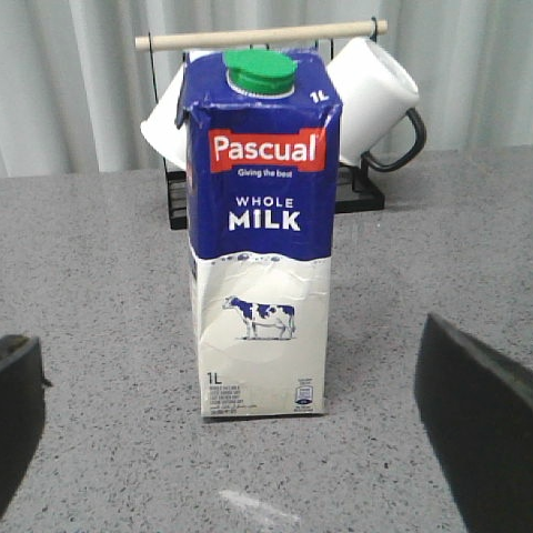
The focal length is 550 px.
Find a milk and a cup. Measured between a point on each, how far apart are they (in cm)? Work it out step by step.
Milk: at (262, 150), depth: about 25.4 cm
Cup: at (378, 91), depth: about 48.3 cm
Difference in the image plane: about 14.7 cm
Depth difference = 48.3 - 25.4 = 22.9 cm
Straight-line distance = sqrt(difference in the image plane^2 + depth difference^2) = sqrt(14.7^2 + 22.9^2) = 27.2 cm
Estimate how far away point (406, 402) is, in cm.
33.8
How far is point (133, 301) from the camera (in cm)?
44.7
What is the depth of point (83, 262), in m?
0.51
